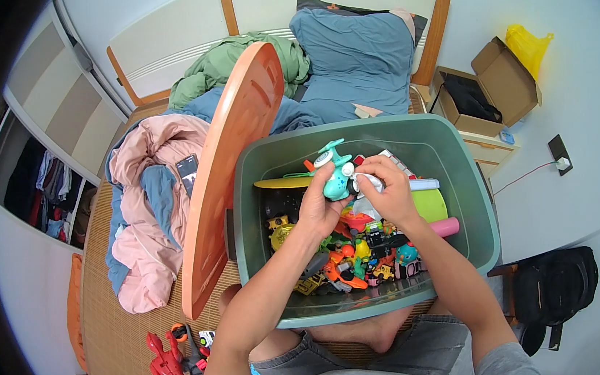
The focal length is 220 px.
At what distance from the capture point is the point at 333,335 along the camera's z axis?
1.595 feet

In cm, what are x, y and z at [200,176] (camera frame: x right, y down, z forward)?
(-12.8, -1.6, 26.9)

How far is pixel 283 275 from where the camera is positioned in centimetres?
32.1

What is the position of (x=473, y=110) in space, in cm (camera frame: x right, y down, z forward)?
(63.0, -30.1, 61.1)

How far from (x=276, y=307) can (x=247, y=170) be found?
0.923 feet

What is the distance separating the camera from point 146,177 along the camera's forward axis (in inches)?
21.90

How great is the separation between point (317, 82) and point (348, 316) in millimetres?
720

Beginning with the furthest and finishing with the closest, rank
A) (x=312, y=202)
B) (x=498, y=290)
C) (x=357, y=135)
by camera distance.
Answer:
(x=498, y=290)
(x=357, y=135)
(x=312, y=202)

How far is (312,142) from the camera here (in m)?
0.56

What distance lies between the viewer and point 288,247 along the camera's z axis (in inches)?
13.06

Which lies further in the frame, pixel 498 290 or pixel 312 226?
pixel 498 290

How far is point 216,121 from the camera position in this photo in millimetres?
259

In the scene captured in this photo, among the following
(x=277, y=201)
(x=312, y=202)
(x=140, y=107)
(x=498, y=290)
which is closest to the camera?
(x=312, y=202)

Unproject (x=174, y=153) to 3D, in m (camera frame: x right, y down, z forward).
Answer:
(-0.392, -0.108, 0.612)

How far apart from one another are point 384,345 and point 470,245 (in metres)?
0.33

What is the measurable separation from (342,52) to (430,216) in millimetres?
583

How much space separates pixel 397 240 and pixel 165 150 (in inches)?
27.86

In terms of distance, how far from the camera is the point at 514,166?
24.05 inches

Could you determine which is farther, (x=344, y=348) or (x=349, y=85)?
(x=349, y=85)

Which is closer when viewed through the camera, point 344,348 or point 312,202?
point 312,202

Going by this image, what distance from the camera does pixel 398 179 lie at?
12.37 inches

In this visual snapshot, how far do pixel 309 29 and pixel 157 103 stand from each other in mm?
961

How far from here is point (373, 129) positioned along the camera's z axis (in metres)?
0.54
